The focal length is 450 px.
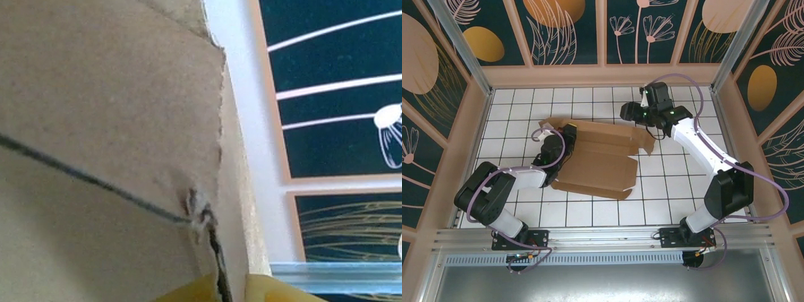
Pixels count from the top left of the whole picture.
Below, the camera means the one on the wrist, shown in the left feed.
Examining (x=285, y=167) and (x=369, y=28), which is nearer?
(x=369, y=28)

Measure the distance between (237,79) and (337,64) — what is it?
4.68 inches

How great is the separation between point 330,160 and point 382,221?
0.557 ft

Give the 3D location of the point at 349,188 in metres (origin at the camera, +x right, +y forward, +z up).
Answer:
(0.223, 0.663, -0.056)

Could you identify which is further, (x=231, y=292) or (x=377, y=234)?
(x=377, y=234)

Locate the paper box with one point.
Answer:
[36, 121]

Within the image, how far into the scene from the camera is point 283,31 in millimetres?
481

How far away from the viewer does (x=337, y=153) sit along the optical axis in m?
0.611

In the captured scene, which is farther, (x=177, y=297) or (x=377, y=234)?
(x=377, y=234)

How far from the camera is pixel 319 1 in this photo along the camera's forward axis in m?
0.450

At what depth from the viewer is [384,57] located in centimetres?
48.6

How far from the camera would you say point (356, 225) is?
73.2 centimetres

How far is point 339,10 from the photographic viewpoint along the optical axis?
45.4cm

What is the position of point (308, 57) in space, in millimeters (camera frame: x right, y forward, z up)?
(123, 502, 107)

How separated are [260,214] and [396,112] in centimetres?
29.3

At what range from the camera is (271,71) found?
526mm

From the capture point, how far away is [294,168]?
25.62 inches

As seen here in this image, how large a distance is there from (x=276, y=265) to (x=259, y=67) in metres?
0.469
